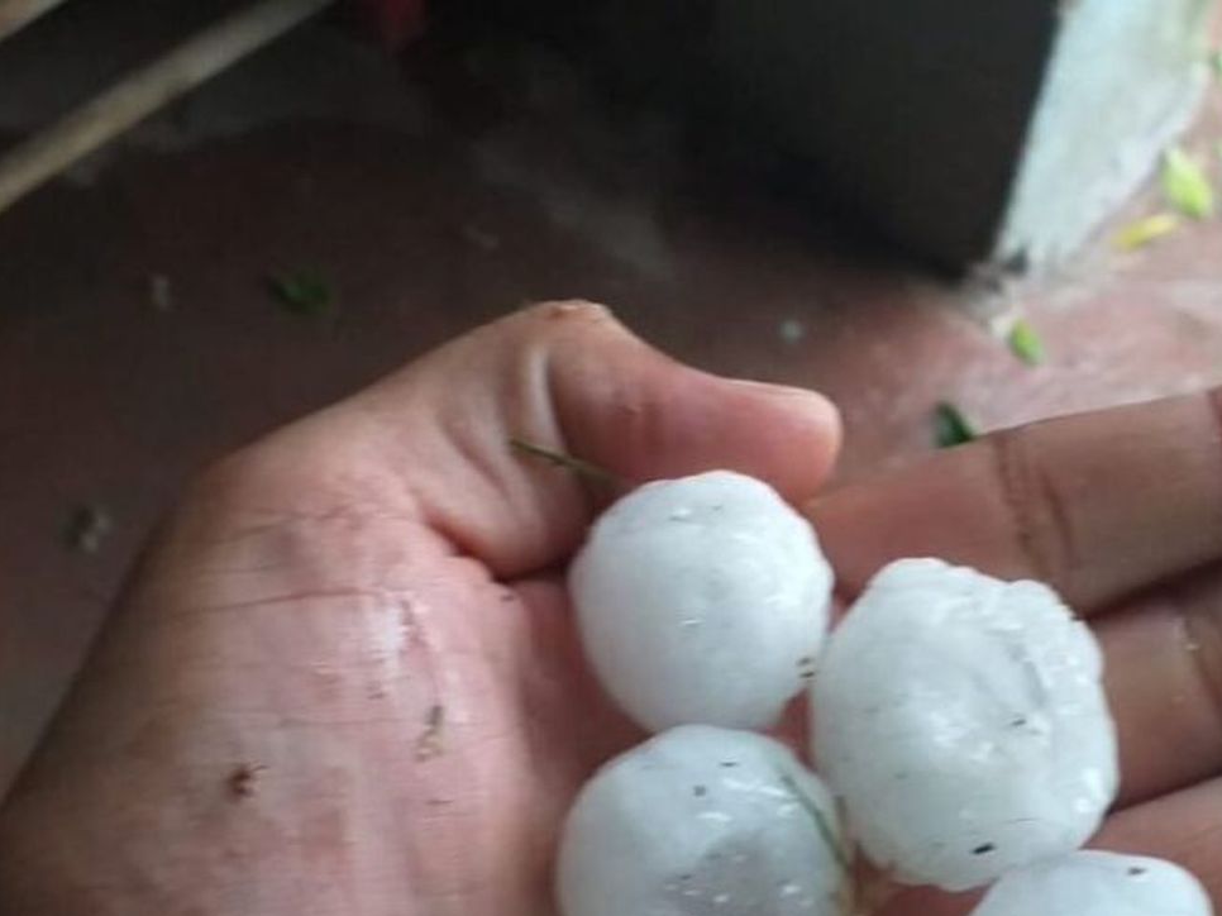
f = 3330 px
The longest side of the small twig at x=563, y=462 is approximately 1.3 centimeters.
From the image, the width of the round hailstone at x=964, y=724 is estimated at 3.0 centimeters.
Seen from the camera, the small twig at x=563, y=462 lies at a depth of 36.2 centimeters.
